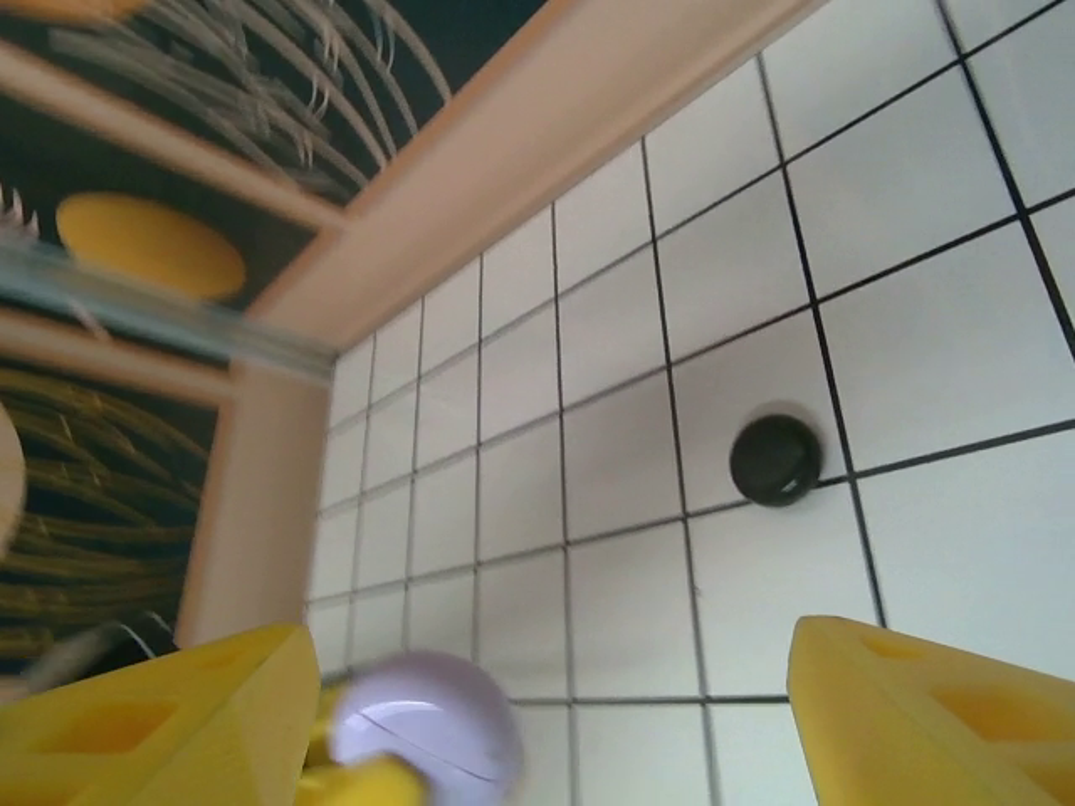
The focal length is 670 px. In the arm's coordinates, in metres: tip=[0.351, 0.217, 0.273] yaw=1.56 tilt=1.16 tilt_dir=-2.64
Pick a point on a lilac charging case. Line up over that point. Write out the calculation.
Lilac charging case: pixel (427, 709)
Going straight down, the gripper lands at: (1064, 701)
Error right in the image ~ -0.079 m
Error up in the image ~ -0.004 m
Image right, in the arm's axes = (cos(yaw), sin(yaw)) = (cos(1.56), sin(1.56)) = (0.011, 1.000)
Image up, in the arm's axes = (-sin(yaw), cos(yaw)) = (-1.000, 0.011)
Move = error right * image right + error up * image up = -0.079 * (0.011, 1.000) + (-0.004) * (-1.000, 0.011) = (0.003, -0.079) m
New position = tip + move = (0.351, 0.217) + (0.003, -0.079) = (0.354, 0.138) m
Distance to move = sqrt(0.003**2 + (-0.079)**2) = 0.079 m
Lined up to begin with (within 0.02 m)? 0.079 >= 0.02, so no
